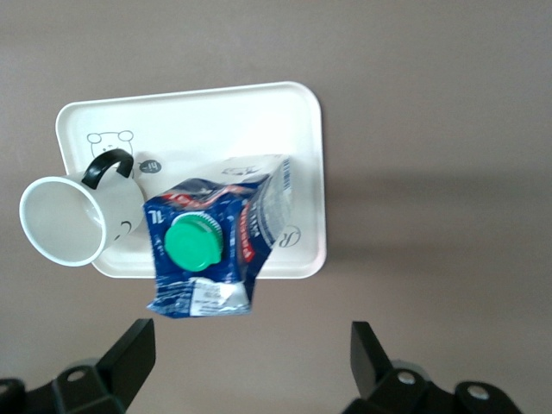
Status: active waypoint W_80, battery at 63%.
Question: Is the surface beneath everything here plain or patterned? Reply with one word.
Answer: Plain

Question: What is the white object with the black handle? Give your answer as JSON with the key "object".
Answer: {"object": "mug"}

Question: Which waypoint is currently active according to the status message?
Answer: The active waypoint is W_80.

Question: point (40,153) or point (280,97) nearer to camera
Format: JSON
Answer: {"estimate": "point (280,97)"}

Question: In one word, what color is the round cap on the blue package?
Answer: Green

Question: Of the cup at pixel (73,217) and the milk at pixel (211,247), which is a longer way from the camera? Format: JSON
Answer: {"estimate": "cup"}

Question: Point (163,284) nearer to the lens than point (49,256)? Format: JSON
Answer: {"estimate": true}

